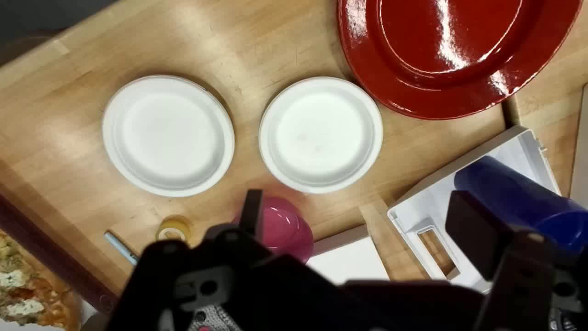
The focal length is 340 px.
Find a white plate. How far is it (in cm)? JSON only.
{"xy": [168, 134], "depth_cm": 41.0}
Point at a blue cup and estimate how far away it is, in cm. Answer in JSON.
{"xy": [523, 203], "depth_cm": 34.3}
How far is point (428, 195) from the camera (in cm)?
46.3
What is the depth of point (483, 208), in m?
0.137
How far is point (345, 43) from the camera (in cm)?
35.7
